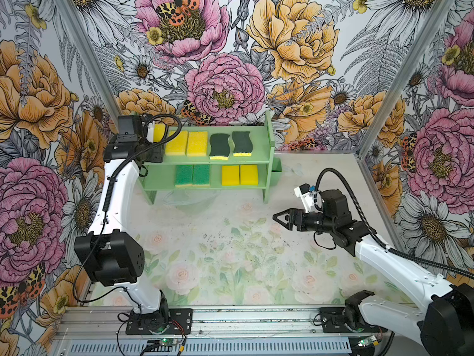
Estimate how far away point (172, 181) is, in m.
0.956
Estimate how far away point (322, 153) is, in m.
1.282
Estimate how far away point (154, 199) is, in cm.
105.3
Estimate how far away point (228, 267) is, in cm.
86.5
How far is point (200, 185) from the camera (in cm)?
93.8
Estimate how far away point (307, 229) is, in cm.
72.9
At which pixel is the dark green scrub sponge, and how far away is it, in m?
(243, 147), 0.846 m
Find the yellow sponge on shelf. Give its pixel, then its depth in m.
(249, 173), 0.962 m
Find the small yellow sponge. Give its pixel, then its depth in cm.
(230, 173), 96.0 cm
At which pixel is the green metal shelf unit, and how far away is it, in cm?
(198, 158), 83.4 cm
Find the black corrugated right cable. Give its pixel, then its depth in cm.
(318, 188), 73.7 cm
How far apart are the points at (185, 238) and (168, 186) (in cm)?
21.7
